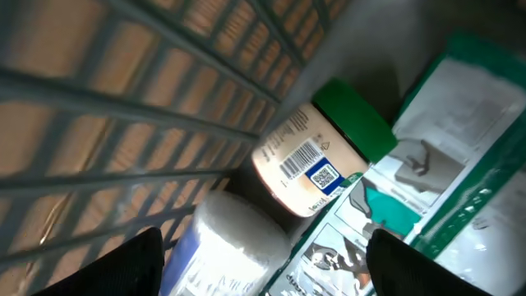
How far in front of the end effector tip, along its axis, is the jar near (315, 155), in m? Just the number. 0.074
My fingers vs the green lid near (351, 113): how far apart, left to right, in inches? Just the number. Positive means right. 2.1
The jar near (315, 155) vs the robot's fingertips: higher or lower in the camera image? higher
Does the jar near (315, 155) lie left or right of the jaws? right
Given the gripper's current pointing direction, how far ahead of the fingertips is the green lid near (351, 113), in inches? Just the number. 3.5
